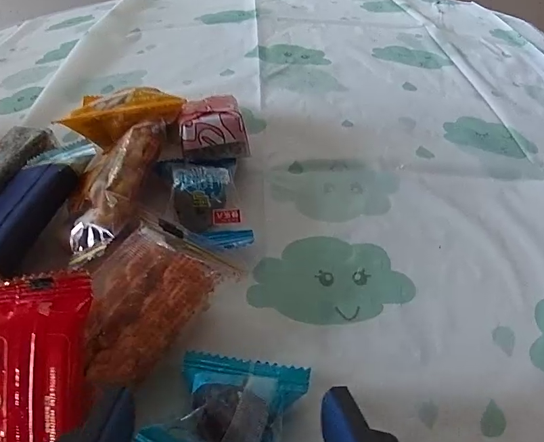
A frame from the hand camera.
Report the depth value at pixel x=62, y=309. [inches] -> roughly 4.7 in
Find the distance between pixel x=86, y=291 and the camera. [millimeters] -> roughly 125 mm
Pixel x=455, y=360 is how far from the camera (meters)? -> roughly 0.144 m
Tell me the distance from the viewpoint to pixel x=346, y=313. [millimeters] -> roughly 159 mm
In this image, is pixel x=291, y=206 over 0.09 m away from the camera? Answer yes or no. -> yes
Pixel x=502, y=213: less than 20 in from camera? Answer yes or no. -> yes
